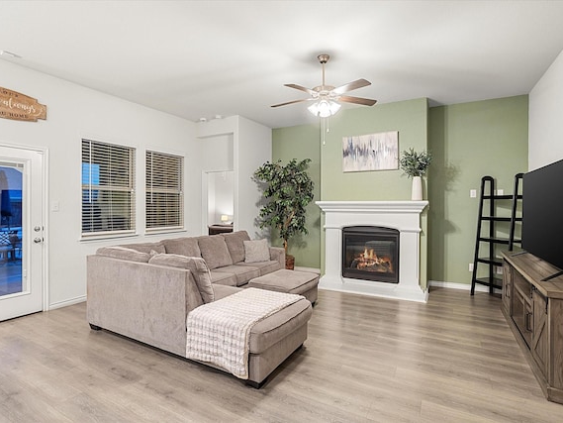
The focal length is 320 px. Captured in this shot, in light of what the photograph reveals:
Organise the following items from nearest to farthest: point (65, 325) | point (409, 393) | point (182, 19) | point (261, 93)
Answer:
point (409, 393) → point (182, 19) → point (65, 325) → point (261, 93)

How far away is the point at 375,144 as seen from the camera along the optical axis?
496 cm

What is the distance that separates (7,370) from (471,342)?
4.01 m

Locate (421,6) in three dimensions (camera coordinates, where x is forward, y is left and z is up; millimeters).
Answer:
(2557, -1097, 1611)

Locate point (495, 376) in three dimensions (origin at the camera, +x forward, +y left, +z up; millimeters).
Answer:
(2483, -1628, -1258)

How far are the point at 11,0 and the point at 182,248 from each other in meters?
2.82

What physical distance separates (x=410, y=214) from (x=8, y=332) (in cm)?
498

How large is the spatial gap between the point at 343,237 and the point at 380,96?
7.03 feet

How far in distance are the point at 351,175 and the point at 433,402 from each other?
11.5ft

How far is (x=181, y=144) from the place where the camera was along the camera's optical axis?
5908mm

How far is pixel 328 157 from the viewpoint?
537 cm

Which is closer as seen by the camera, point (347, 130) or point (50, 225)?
point (50, 225)

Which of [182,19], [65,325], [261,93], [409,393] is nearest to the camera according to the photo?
[409,393]

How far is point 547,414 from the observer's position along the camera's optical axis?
6.71 ft

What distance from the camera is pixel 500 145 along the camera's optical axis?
15.6 ft

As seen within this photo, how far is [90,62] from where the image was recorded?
3.60 meters

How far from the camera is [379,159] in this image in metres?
4.93

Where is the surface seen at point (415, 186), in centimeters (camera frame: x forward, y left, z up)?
(455, -187, 35)

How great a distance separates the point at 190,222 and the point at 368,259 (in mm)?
3278

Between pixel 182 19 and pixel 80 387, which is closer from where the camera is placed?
pixel 80 387

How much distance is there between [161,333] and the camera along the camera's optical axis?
2729mm

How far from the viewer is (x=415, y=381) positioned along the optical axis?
242 centimetres

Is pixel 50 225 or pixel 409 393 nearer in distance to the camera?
pixel 409 393
